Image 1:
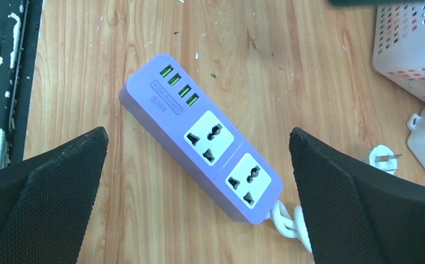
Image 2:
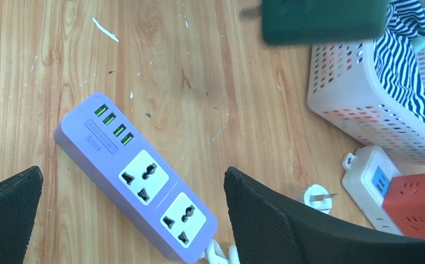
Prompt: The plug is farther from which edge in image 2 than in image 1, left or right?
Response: right

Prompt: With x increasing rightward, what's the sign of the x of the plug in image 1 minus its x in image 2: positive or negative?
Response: positive

